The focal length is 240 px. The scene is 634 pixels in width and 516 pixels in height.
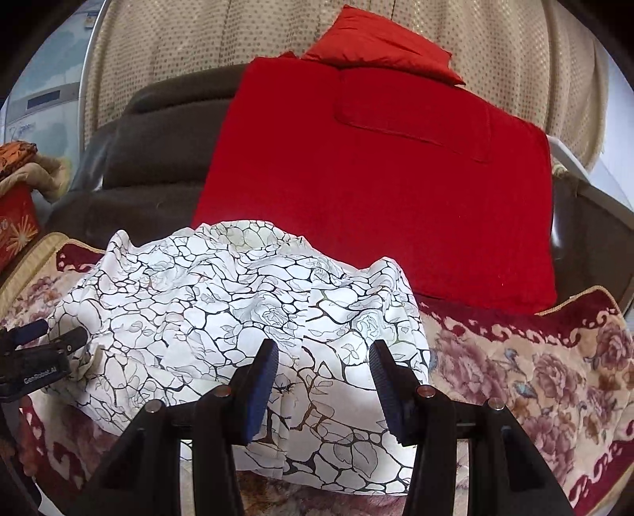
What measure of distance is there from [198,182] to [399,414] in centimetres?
59.8

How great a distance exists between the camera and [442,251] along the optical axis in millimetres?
392

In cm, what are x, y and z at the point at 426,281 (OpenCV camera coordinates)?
(18.2, 0.3, 39.1)

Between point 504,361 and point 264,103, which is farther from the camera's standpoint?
point 264,103

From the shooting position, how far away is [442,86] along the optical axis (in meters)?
0.362

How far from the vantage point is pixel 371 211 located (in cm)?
39.4

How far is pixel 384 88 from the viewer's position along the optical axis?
0.374 metres

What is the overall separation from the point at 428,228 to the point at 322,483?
0.401m

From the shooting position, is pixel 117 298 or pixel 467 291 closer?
pixel 117 298

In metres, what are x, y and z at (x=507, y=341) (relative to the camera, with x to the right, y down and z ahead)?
(0.301, 0.098, 0.299)

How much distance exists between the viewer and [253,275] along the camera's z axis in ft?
0.989

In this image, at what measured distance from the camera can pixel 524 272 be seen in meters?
0.390

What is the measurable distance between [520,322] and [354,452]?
1.373 ft

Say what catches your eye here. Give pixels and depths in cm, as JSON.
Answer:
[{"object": "red blanket", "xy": [377, 179], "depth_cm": 39.3}]

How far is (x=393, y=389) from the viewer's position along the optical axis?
82 millimetres

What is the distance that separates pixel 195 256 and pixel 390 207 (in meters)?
0.321

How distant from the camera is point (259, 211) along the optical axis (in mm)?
387

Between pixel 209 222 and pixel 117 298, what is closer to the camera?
pixel 117 298
